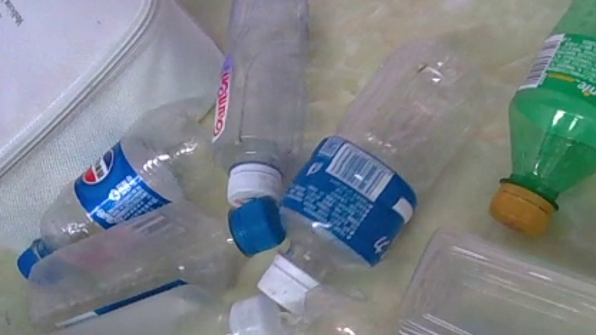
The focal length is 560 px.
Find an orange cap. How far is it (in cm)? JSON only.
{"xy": [517, 208], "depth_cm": 27.3}
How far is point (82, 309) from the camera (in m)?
0.32
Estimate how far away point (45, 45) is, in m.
0.37
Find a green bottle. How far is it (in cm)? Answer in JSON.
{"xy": [582, 99], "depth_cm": 26.0}
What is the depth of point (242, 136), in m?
0.33
